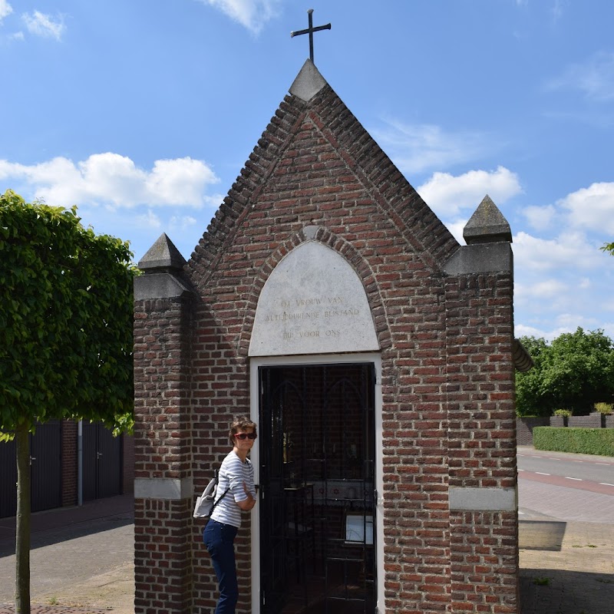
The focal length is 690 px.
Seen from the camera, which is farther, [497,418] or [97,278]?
[97,278]

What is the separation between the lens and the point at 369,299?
6824 mm

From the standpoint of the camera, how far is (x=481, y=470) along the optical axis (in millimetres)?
6215

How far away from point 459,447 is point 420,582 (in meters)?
1.33

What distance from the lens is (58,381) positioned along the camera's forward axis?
26.8 ft

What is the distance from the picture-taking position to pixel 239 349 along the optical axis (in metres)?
7.28

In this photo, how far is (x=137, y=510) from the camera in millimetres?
7434

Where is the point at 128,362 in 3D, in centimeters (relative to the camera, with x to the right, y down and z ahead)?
(-234, 73, 905)

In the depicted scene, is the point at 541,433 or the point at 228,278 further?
the point at 541,433

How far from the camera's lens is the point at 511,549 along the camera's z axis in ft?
19.9

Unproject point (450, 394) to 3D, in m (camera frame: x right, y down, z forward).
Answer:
(1.32, 0.80, 6.34)

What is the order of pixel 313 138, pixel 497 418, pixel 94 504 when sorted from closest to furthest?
1. pixel 497 418
2. pixel 313 138
3. pixel 94 504

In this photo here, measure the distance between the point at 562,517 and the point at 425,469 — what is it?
10.5m

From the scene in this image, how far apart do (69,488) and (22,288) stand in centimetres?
1334

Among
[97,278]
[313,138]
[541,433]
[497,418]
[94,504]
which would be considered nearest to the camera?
[497,418]

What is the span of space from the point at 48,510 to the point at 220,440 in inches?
535

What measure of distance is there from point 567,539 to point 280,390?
313 inches

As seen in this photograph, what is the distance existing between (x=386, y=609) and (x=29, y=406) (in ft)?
14.5

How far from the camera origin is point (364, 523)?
7.23 meters

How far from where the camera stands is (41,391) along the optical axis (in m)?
7.86

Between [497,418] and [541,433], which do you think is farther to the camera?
[541,433]

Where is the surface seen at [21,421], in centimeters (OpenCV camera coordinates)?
(-328, 132, 794)

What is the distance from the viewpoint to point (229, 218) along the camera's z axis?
7.54 metres
